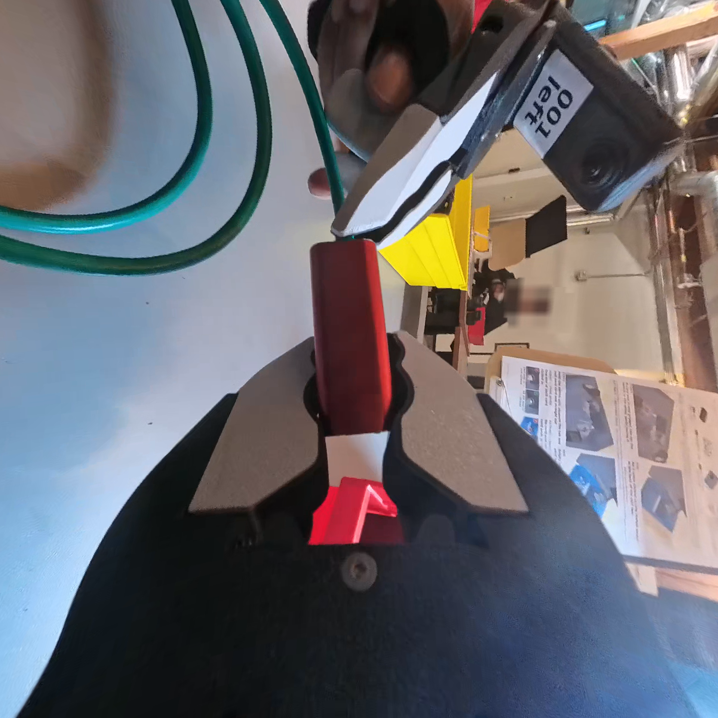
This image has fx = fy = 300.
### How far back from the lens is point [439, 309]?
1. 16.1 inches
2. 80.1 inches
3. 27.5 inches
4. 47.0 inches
2

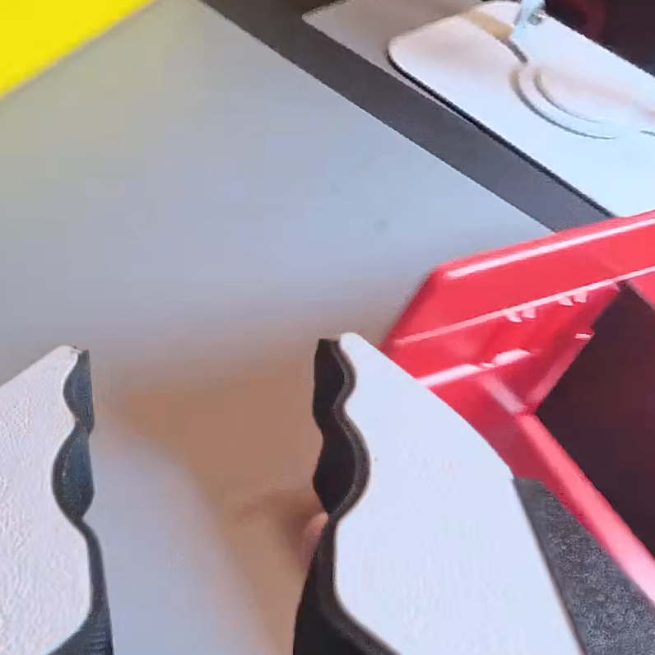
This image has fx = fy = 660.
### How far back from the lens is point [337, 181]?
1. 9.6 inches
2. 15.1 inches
2

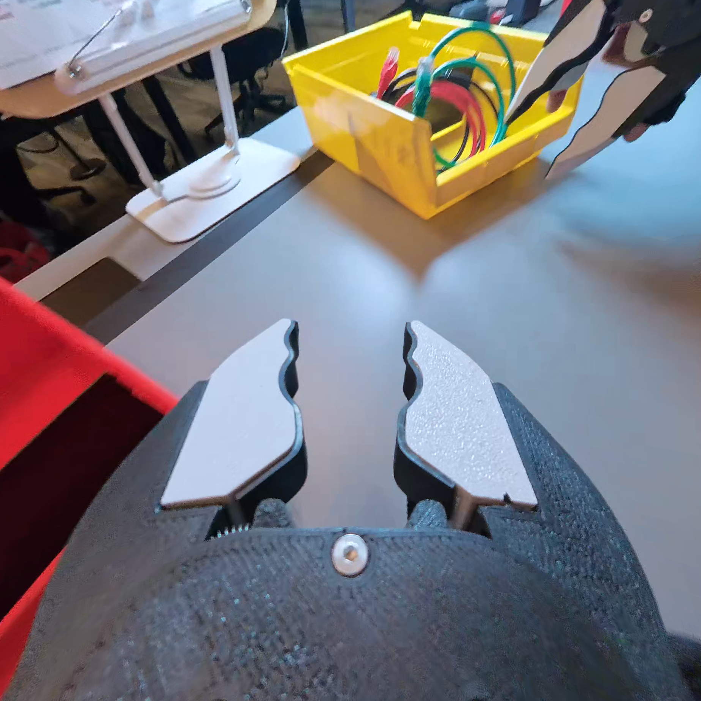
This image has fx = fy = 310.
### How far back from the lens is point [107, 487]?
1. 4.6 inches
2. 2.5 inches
2

